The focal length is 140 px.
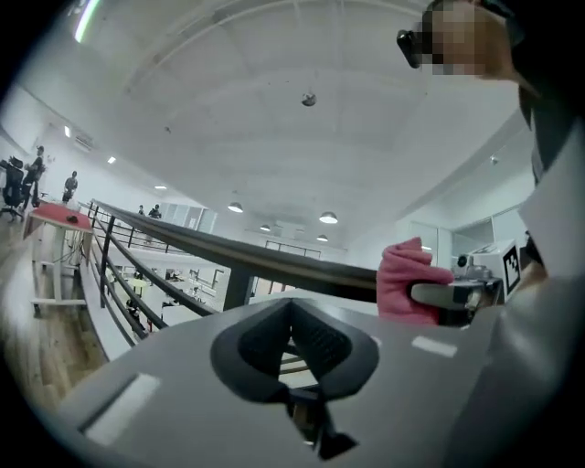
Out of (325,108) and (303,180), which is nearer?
(325,108)

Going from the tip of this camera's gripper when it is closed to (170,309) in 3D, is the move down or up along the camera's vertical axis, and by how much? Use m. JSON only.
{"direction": "down", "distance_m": 1.295}

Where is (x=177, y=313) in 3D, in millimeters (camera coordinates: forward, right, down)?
(1728, -1886, 1366)

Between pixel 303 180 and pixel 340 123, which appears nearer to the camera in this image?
pixel 340 123

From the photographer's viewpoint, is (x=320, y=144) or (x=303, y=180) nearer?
(x=320, y=144)

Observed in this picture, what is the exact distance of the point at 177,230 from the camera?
0.419 meters

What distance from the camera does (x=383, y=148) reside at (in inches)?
82.78

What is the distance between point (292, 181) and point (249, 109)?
2.179 m

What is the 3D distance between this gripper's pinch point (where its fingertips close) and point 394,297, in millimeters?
141

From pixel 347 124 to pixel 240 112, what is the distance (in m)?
2.097

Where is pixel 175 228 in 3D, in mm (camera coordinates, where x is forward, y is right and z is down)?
(435, -438, -19)

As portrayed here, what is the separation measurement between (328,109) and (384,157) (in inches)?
57.46

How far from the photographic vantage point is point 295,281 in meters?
0.293

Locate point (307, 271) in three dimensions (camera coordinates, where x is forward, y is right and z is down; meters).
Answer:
(0.289, 0.038, 0.084)

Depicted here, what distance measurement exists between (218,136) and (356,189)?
3.805 metres

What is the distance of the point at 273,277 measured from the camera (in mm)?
305

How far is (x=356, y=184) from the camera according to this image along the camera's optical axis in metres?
3.214

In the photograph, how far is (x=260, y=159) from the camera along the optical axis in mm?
3353

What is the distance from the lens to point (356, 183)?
3.185 metres

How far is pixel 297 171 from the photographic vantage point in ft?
11.293

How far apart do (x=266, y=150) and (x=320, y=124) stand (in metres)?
1.457

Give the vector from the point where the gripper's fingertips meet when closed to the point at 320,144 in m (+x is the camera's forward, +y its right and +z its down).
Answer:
(2.439, 0.627, -1.899)

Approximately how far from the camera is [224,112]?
217.4 centimetres

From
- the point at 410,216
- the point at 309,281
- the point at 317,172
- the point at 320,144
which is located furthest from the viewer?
the point at 317,172

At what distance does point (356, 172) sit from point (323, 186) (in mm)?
1053

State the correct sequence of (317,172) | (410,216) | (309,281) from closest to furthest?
(309,281) < (410,216) < (317,172)
